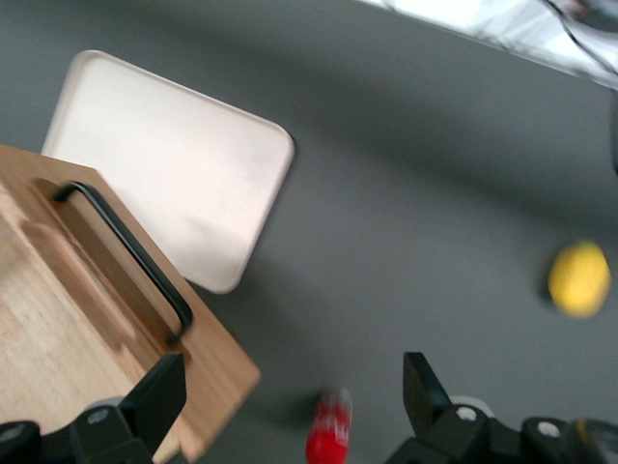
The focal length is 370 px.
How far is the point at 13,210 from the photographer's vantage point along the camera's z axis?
0.810 feet

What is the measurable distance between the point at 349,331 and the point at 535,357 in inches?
10.30

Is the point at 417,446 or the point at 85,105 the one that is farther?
the point at 85,105

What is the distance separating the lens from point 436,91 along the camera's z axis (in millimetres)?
514

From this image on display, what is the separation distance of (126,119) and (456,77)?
1.621 ft

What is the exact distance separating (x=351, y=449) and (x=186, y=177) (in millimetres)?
483

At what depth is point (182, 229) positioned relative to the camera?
57.7 centimetres

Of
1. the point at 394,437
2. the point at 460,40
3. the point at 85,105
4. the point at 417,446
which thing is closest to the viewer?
the point at 417,446

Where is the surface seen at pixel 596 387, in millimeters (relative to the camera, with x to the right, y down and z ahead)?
(389, 213, 507)

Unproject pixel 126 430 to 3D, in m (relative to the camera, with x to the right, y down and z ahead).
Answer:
(-0.047, 0.050, 0.092)

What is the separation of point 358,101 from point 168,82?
0.955 feet

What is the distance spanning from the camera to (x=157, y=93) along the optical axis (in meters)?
0.57

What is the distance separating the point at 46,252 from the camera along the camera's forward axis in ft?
0.79

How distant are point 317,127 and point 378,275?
0.760ft

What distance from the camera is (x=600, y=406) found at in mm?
508

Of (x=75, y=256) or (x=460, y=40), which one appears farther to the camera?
(x=460, y=40)

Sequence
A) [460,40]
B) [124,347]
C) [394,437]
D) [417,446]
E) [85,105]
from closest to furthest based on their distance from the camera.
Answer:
1. [417,446]
2. [124,347]
3. [460,40]
4. [394,437]
5. [85,105]

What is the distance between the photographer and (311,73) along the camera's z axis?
53.6cm

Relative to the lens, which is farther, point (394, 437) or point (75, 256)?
point (394, 437)

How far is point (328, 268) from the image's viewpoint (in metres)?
0.55

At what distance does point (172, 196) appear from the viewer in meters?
0.58

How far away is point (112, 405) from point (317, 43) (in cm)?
53.8

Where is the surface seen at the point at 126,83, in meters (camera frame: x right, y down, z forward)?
(-0.291, -0.232, 0.574)
